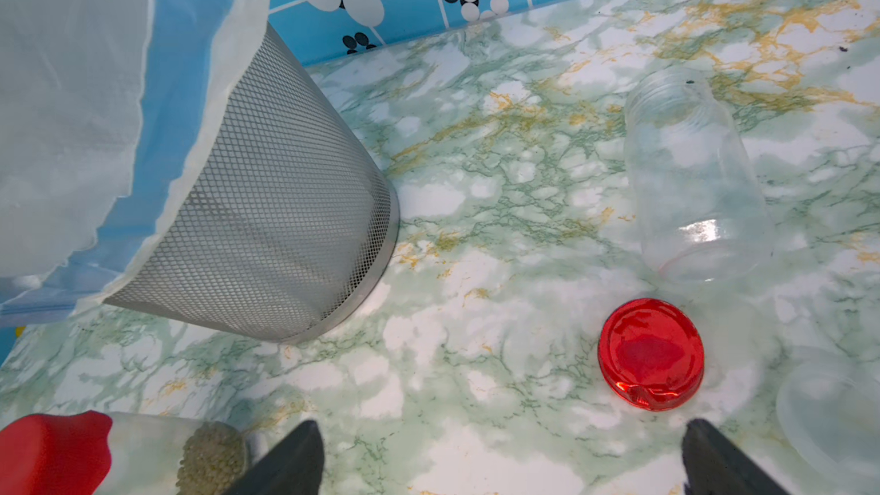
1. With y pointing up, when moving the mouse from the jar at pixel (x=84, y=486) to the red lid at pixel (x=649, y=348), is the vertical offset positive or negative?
positive
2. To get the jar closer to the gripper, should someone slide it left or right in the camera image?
right
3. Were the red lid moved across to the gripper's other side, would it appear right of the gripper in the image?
no
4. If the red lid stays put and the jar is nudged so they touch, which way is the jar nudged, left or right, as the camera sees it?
right
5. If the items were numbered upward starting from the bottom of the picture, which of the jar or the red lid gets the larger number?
the red lid
